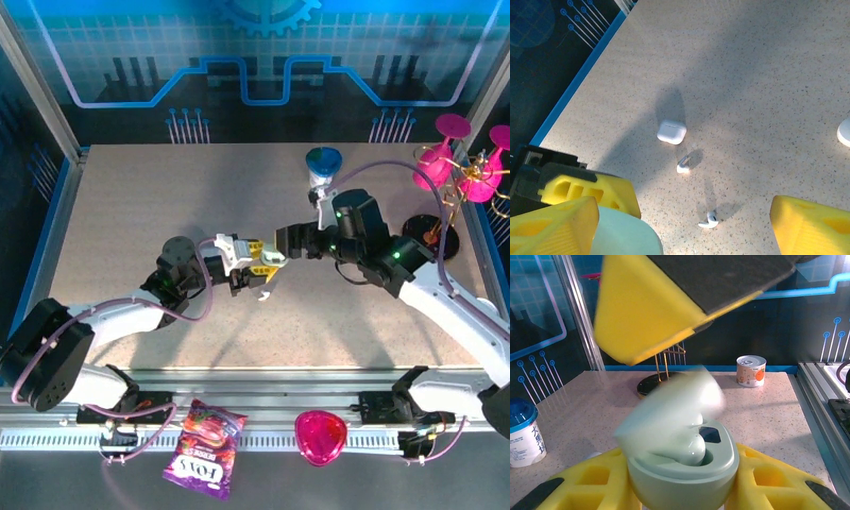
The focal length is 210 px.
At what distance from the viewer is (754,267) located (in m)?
0.061

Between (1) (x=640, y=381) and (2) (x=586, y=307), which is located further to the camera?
(2) (x=586, y=307)

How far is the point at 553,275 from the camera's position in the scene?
2.117 feet

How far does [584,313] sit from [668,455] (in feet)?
2.583

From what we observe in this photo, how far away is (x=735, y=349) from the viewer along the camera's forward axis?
675 millimetres

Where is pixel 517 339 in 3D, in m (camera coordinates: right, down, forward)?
(-0.434, -0.115, 0.547)

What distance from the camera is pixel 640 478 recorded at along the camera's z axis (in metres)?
0.061

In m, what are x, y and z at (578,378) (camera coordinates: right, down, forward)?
(-0.364, -0.013, 0.737)

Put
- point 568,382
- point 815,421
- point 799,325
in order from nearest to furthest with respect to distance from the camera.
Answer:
point 815,421, point 799,325, point 568,382

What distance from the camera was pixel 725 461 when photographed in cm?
6.3

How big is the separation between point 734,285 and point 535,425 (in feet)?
1.448

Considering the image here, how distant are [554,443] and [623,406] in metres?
0.172

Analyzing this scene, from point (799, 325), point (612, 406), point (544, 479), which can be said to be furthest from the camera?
point (799, 325)

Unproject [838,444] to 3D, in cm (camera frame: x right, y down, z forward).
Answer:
(28.1, 11.1, 36.1)

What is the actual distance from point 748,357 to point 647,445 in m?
0.547

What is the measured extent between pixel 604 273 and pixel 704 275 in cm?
2.9

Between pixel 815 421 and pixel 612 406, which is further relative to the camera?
pixel 612 406

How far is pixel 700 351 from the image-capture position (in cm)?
70.7

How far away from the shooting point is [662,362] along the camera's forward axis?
75.9 centimetres

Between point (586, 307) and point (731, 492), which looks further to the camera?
point (586, 307)

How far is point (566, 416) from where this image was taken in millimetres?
530

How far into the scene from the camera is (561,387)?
2.249 feet

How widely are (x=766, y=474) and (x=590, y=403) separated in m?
0.578
